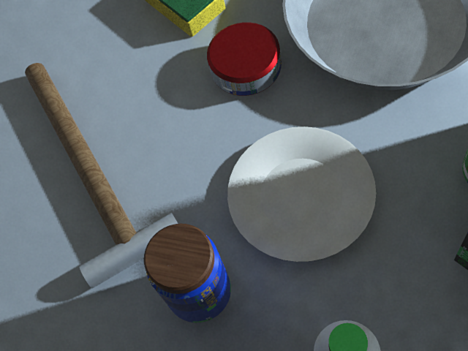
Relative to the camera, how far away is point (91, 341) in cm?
69.8

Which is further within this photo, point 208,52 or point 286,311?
point 208,52

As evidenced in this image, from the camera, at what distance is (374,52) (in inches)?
31.59

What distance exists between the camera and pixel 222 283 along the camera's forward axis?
649 millimetres

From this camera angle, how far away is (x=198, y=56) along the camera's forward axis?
83.6 centimetres

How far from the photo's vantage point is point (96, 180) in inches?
29.50

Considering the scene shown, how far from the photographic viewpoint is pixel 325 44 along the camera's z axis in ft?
2.68

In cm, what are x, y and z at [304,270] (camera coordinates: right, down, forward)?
(7.2, 9.7, 70.2)

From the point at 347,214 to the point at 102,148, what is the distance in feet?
0.96

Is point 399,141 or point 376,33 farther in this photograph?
point 376,33

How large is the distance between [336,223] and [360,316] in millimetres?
99

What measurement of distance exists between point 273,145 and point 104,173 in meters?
0.20

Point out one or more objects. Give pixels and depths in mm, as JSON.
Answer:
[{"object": "jar", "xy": [187, 273], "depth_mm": 598}, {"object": "plate", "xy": [301, 194], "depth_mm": 735}]

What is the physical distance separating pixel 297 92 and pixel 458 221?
231mm

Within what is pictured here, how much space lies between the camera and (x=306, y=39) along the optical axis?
0.81 meters

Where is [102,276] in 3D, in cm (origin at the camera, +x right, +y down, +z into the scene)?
(-13.5, 10.3, 70.6)

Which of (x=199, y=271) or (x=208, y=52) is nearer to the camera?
(x=199, y=271)

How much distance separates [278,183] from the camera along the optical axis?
744 mm
